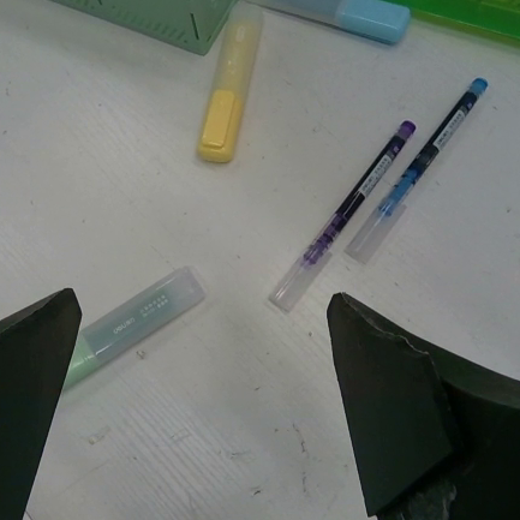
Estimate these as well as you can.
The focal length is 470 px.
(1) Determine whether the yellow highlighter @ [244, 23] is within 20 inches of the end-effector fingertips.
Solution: Yes.
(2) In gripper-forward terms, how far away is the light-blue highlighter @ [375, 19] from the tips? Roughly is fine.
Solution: 9 inches.
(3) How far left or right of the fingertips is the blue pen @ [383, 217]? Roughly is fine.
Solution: Right by 4 inches.
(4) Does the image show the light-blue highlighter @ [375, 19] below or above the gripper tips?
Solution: Above.
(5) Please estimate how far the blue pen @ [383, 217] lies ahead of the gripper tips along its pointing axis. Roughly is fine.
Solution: 5 inches.
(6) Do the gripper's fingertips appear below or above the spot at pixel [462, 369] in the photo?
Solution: Above.
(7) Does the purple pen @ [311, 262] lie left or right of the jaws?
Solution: Right.
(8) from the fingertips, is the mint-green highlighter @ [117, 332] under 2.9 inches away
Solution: No.
